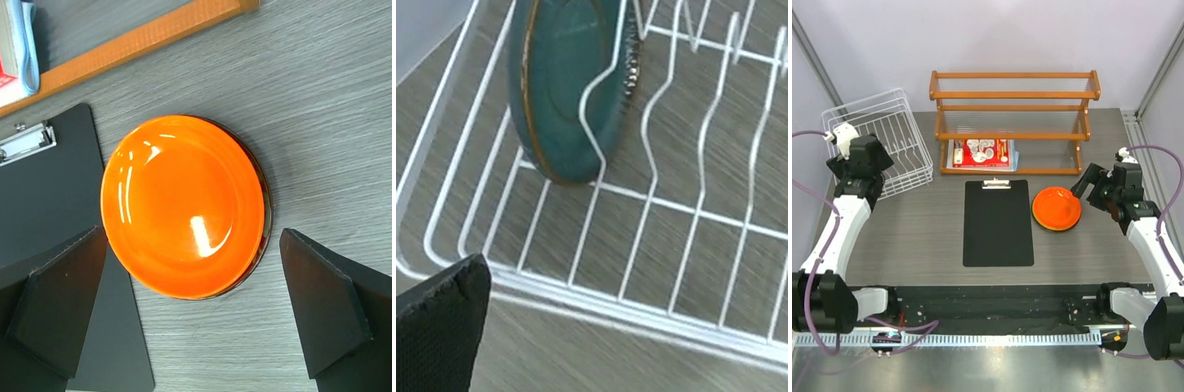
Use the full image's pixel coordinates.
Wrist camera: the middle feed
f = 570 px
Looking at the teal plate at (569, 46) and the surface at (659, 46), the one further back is the surface at (659, 46).
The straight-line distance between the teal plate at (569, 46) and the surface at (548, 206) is 11.2 centimetres.
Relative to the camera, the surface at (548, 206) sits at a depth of 36.2 centimetres.
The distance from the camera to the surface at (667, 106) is 37.2 centimetres.
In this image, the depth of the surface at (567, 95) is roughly 29.4 centimetres.
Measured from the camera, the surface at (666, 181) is 36.0 centimetres away.
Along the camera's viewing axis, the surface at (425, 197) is 36.8 centimetres out.
